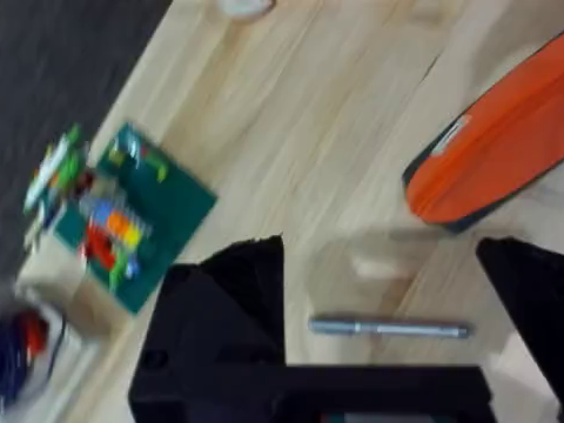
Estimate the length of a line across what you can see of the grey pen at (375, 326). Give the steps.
Real size ≈ 14.2 cm
Edges: (308, 324), (469, 329)
Apparent size = √((469 - 308)² + (329 - 324)²) = 161 px
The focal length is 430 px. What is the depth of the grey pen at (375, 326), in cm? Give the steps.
Distance from the camera = focal length · real size / apparent size = 430 · 14.2 / 161 = 37.9 cm
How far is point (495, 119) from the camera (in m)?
0.302
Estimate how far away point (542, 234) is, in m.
0.369
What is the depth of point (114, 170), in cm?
50.7
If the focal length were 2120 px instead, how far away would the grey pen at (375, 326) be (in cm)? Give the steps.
Distance from the camera = focal length · real size / apparent size = 2120 · 14.2 / 161 = 187.0 cm
